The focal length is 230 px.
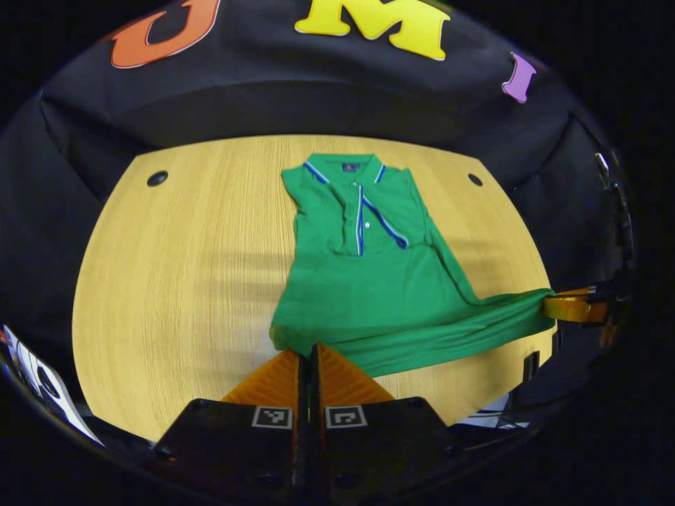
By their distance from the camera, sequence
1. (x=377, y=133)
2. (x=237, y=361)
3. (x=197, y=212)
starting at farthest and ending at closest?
1. (x=377, y=133)
2. (x=197, y=212)
3. (x=237, y=361)

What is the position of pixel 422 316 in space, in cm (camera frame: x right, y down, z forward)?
(12.1, 10.0, 29.0)

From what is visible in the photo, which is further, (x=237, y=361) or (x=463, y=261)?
(x=463, y=261)

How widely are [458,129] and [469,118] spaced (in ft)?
0.194

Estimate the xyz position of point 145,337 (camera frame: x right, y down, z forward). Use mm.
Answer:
(-254, 131, 198)

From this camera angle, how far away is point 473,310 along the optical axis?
300 mm

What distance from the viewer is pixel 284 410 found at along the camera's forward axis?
0.064 metres

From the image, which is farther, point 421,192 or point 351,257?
point 421,192

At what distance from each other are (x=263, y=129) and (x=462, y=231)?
501 millimetres

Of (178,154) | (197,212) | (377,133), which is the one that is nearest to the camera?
(197,212)

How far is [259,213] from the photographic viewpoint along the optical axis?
0.329 metres

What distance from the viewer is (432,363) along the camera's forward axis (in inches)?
9.87

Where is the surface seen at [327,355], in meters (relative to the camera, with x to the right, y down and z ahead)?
(-0.005, 0.073, 0.128)

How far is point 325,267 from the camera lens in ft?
0.988

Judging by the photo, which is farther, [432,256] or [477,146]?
[477,146]

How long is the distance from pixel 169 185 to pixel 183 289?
25.8 cm

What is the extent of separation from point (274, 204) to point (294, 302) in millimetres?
182

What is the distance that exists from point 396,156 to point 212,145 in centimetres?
43.2

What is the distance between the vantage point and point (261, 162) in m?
0.392

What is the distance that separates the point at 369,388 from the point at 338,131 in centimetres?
56.8

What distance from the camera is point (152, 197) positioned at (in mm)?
312

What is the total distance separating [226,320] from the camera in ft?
0.794

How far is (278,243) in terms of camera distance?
12.12 inches
